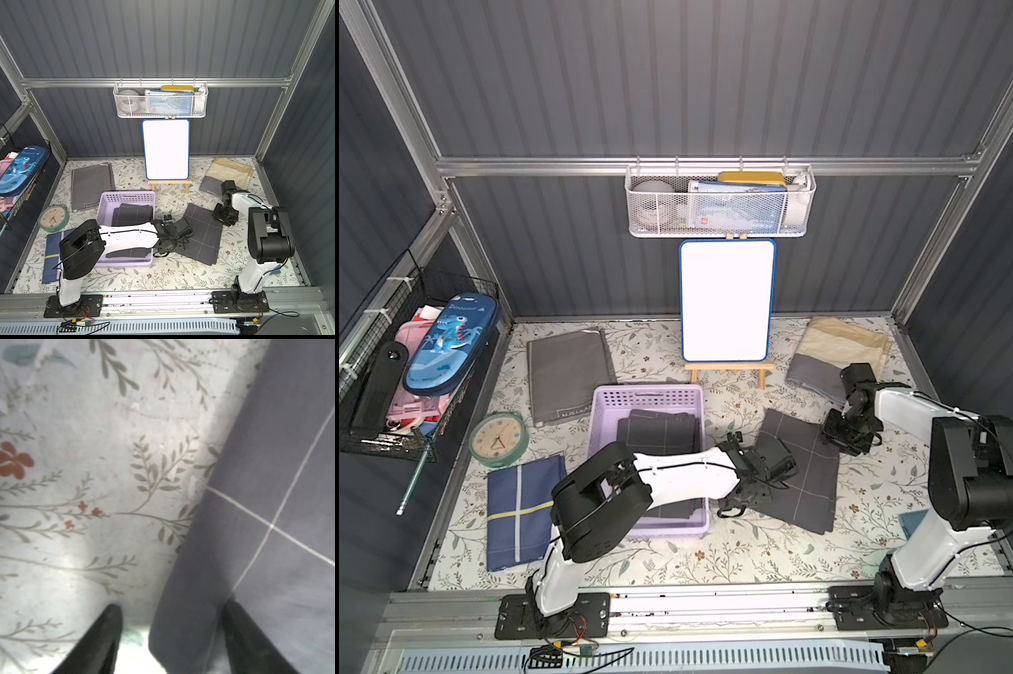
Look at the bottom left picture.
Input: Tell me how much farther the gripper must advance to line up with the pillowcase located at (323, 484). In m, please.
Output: 0.016
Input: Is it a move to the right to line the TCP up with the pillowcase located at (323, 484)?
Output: Yep.
